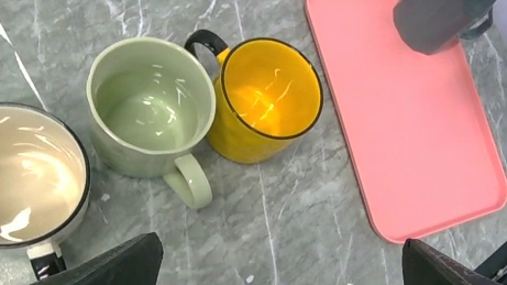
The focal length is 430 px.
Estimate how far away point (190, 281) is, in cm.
37.0
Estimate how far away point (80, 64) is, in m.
0.368
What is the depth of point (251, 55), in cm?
36.5
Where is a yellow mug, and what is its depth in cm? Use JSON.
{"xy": [267, 83], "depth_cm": 40.5}
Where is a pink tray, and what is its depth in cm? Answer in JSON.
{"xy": [431, 175], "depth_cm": 51.2}
